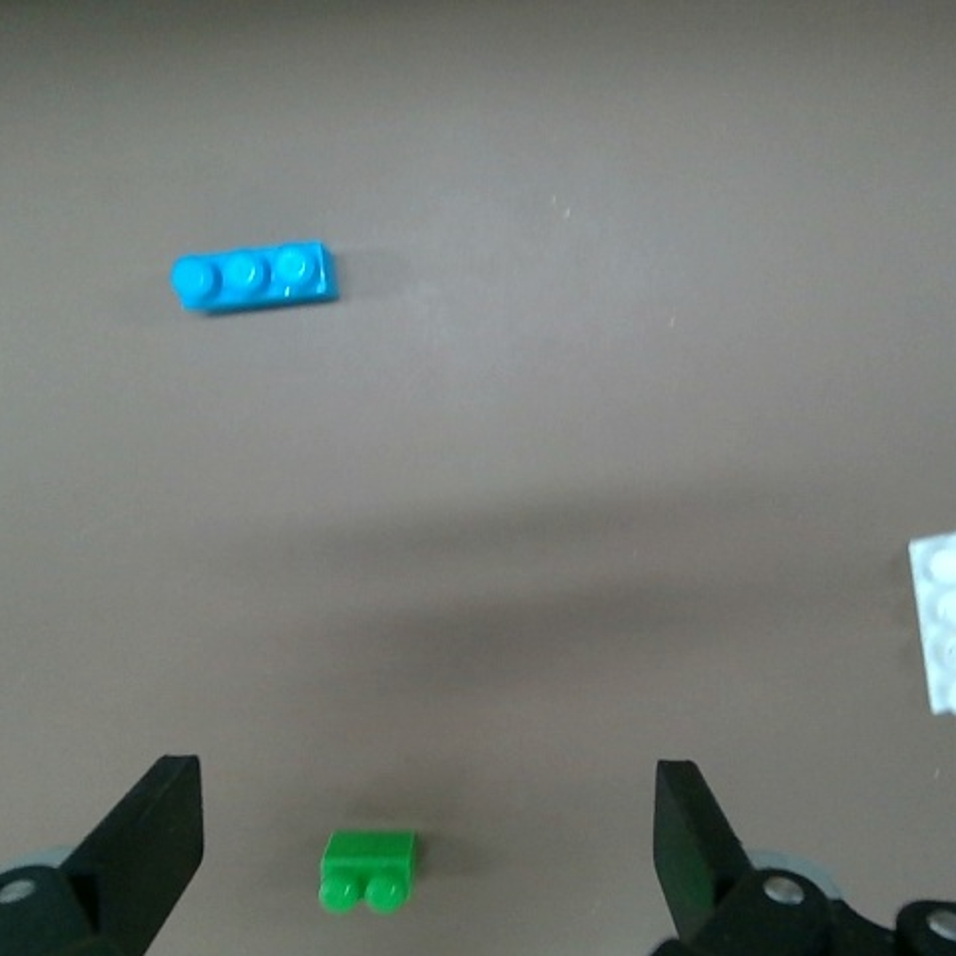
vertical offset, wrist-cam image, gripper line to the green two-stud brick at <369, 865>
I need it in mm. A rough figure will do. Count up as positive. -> -234
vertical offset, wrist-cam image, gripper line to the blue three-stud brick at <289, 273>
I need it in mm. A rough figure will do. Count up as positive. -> 165
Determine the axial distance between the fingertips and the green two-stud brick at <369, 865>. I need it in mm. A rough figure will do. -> 353
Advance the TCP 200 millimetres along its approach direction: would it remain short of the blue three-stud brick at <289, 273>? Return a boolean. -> True
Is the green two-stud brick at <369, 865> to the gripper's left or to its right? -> left
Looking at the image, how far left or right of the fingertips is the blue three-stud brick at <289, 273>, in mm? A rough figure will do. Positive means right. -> -107
